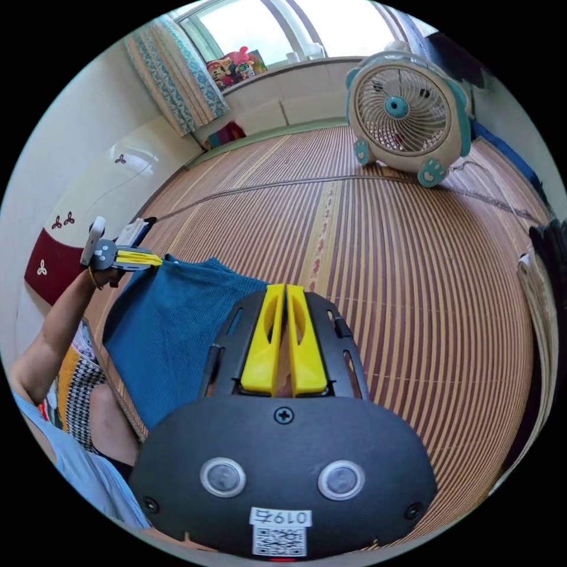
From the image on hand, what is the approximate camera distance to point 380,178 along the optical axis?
0.474m

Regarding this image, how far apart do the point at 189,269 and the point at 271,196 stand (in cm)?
41.5

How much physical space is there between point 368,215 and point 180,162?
9.210ft

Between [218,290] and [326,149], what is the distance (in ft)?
3.253

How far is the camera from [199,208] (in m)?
0.799

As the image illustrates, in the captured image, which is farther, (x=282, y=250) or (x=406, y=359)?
(x=282, y=250)

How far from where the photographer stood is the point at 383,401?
0.671 ft

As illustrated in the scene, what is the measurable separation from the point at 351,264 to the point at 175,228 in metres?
0.958

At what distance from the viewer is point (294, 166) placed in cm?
71.7

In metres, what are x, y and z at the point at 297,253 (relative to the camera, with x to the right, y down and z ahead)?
(0.032, -0.085, 0.413)

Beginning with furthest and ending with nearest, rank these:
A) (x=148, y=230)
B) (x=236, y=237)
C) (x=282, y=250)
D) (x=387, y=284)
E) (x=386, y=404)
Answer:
(x=148, y=230), (x=236, y=237), (x=282, y=250), (x=387, y=284), (x=386, y=404)

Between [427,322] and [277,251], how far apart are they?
0.384 meters

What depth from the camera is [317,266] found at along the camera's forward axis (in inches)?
14.71

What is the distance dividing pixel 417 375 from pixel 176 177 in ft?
9.568

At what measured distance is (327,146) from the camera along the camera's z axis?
0.785 meters

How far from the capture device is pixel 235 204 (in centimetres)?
66.6

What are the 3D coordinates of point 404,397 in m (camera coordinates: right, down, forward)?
(0.199, 0.182, 0.194)

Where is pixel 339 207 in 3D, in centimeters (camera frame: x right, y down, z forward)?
(16.5, -24.2, 45.2)

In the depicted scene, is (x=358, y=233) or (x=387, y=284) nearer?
(x=387, y=284)

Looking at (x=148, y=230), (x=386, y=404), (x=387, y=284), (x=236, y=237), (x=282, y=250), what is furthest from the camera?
(x=148, y=230)

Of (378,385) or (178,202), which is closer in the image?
(378,385)

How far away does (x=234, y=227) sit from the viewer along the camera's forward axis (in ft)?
1.888

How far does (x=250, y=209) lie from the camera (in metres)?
0.601
